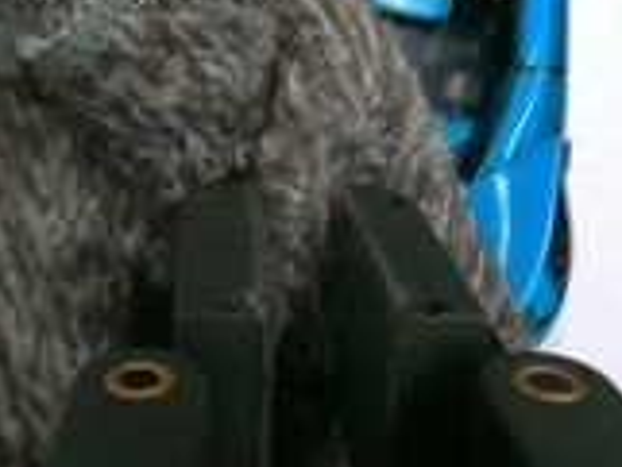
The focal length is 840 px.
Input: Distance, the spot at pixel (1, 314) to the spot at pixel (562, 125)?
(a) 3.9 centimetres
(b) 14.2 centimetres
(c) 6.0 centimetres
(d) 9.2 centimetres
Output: (d)
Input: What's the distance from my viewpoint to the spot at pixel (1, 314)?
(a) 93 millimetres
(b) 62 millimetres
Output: (a)
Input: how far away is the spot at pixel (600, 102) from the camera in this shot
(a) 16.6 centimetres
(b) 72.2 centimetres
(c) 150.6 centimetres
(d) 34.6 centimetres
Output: (a)
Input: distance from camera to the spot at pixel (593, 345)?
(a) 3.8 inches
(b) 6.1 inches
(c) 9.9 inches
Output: (b)
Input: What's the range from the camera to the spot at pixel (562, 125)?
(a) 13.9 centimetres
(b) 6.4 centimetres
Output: (a)
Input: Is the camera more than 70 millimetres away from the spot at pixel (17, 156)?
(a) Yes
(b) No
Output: (a)
